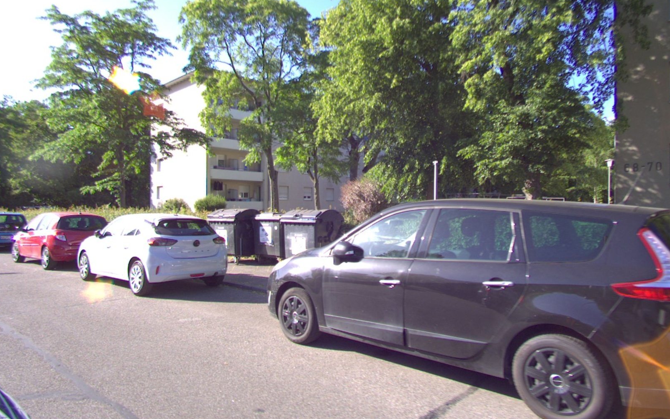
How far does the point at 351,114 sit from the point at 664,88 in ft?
35.4

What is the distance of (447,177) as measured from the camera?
44.0 feet

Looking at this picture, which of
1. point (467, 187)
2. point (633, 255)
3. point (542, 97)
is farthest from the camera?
point (467, 187)

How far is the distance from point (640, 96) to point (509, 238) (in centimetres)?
1531

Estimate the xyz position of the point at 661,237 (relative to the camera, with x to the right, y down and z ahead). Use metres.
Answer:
(2.18, 0.18, 2.78)

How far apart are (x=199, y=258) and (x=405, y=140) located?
9.84 meters

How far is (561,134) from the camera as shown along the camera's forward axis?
34.9ft

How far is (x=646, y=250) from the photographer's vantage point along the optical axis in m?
2.78

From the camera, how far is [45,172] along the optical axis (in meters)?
43.4

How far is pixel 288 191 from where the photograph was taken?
42.8 meters

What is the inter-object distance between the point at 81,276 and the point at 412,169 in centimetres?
998

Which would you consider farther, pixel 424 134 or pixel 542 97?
pixel 424 134

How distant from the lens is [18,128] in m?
42.1

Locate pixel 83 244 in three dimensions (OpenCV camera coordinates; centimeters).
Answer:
(-548, 73, 917)

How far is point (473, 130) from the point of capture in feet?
48.0

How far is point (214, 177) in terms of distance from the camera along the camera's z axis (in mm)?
36961

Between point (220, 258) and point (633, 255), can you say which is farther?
point (220, 258)

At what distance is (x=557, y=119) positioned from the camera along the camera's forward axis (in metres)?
10.7

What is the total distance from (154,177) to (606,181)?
4366cm

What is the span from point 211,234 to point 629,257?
22.7 ft

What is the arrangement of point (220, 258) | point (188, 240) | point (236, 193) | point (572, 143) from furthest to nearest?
point (236, 193)
point (572, 143)
point (220, 258)
point (188, 240)

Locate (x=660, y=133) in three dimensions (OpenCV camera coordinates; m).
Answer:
(11.23, -2.54, 14.26)

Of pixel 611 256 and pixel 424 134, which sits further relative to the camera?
pixel 424 134
